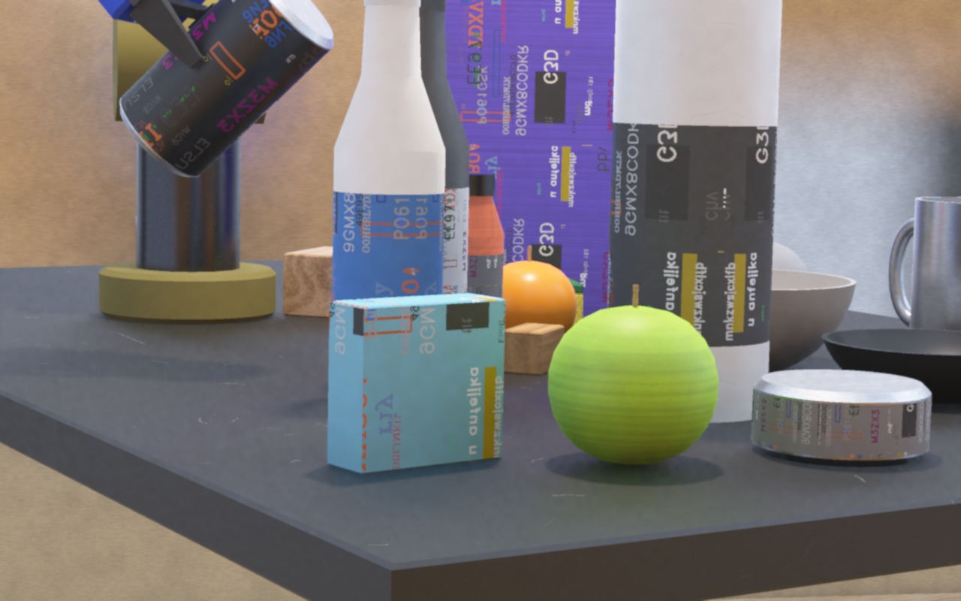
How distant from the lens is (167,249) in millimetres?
1459

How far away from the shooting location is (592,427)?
2.998ft

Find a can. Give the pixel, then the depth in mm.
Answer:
(225, 82), 1178 mm

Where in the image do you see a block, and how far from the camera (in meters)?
(531, 348), 1.223 meters

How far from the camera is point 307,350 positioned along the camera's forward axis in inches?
51.79

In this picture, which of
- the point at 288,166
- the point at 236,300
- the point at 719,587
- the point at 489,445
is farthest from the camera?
the point at 288,166

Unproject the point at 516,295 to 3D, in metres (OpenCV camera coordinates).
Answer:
(0.023, -0.003, 1.303)

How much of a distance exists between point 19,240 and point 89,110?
10.18 inches

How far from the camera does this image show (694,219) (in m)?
1.052

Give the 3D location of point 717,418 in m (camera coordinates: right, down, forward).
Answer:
(0.124, 0.062, 1.065)

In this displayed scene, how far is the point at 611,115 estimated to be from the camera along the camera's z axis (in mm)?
1493

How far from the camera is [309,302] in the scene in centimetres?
150.0

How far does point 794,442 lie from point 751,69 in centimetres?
21.2

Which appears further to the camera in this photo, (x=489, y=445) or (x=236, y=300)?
(x=236, y=300)

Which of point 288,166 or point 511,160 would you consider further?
point 288,166

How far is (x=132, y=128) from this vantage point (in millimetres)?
1193

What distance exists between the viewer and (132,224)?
3.602 m

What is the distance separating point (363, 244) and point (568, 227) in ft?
1.472

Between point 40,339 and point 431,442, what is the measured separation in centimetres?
49.5
